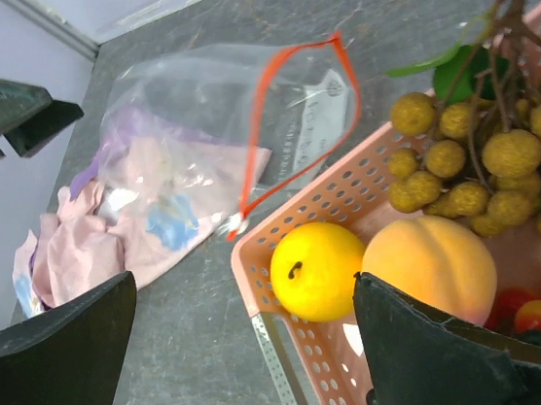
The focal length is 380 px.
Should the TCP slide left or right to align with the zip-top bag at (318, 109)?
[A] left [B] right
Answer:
B
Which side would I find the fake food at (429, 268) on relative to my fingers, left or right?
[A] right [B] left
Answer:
A
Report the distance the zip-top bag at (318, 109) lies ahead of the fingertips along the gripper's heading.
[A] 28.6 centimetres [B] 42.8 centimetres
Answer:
A
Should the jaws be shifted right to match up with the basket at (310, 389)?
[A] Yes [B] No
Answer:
A
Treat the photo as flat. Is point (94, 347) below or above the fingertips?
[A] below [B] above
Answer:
A
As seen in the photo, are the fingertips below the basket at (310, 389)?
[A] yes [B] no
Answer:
B
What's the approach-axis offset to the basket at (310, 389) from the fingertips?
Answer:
0.9 centimetres
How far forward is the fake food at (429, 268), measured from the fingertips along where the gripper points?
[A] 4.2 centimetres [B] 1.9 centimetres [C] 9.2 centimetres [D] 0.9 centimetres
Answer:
A
